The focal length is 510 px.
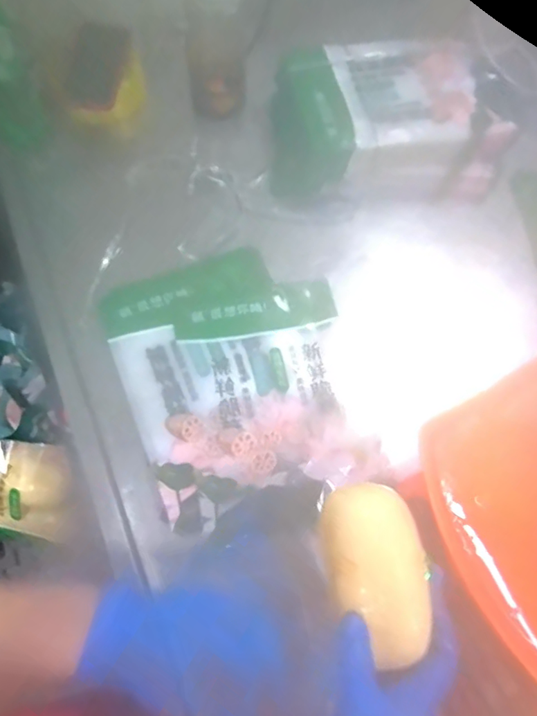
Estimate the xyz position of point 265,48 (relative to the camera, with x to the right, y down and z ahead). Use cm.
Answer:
(-0.5, -45.8, 75.9)

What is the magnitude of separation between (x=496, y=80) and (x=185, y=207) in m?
0.462

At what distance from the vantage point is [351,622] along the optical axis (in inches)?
13.70

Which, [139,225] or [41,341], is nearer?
[41,341]

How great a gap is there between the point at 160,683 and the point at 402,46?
32.00 inches

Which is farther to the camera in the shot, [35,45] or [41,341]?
[35,45]

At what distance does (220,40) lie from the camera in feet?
2.113

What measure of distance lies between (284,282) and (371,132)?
225 millimetres

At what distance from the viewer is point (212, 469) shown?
0.541 meters

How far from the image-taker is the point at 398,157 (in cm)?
65.8

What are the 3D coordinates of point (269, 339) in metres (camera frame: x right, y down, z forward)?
(0.001, -0.022, 0.605)

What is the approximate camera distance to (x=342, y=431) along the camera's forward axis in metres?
0.552

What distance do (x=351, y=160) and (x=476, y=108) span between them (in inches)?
7.24

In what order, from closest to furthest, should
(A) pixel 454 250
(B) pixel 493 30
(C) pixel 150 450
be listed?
(C) pixel 150 450
(A) pixel 454 250
(B) pixel 493 30

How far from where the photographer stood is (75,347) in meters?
0.589

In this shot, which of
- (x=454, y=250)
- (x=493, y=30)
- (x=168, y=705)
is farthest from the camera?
(x=493, y=30)

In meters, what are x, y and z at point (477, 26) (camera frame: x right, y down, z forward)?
(0.300, -0.475, 0.736)

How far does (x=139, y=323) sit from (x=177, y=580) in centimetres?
28.1

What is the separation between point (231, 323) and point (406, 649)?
0.375m

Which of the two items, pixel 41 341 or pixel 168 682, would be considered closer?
pixel 168 682

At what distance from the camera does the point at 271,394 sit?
58.0cm

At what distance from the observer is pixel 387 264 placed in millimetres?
651

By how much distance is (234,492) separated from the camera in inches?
20.75
